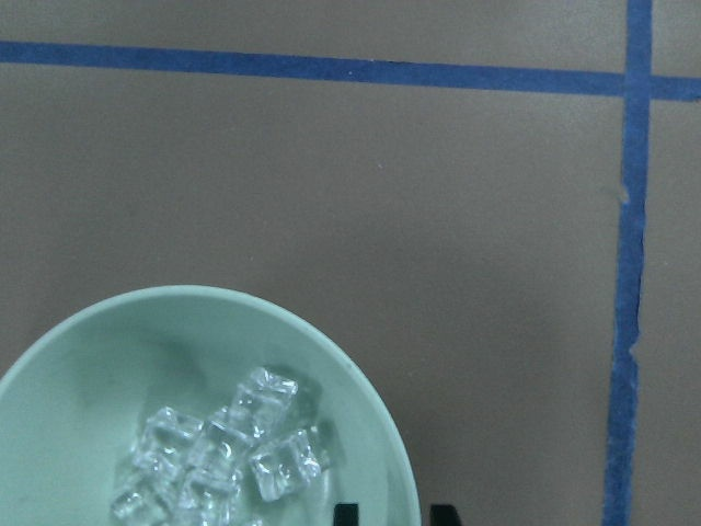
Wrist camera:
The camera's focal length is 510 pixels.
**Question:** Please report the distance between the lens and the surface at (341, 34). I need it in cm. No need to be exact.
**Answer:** 21 centimeters

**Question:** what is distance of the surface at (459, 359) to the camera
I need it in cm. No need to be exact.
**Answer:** 19 centimeters

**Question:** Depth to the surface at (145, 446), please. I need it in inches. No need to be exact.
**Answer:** 7 inches

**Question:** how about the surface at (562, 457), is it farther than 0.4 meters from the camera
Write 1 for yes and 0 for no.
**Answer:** 0

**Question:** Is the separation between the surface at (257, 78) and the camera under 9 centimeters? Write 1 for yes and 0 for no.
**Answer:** 0

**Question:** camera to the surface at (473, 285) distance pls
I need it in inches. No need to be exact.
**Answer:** 8 inches

